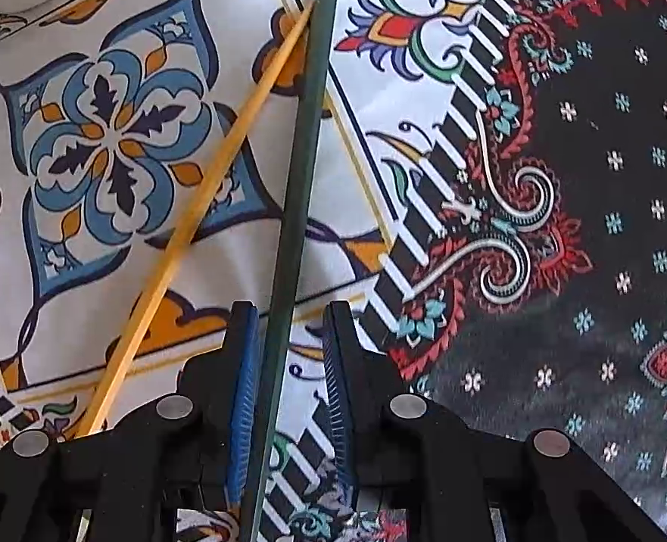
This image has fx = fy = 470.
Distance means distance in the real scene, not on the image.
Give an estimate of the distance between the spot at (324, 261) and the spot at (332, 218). 1.2 cm
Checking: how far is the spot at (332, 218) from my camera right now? 13.1 cm
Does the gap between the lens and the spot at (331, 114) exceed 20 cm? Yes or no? no
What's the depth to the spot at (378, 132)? 13.2 cm
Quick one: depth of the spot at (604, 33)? 13.1 cm
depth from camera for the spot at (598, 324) 12.6 cm
